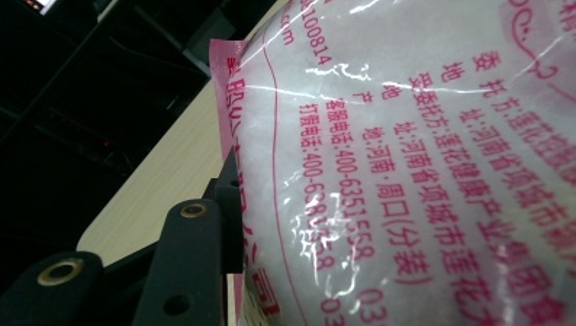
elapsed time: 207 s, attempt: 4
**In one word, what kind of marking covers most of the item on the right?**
Text

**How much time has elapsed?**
207 seconds

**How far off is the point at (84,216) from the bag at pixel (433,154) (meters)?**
About 1.53 m

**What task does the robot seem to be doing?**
Handling a packaged product

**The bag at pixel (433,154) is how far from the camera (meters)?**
About 0.07 m

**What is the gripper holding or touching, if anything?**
It seems to be touching a shiny white plastic bag with pink printing.

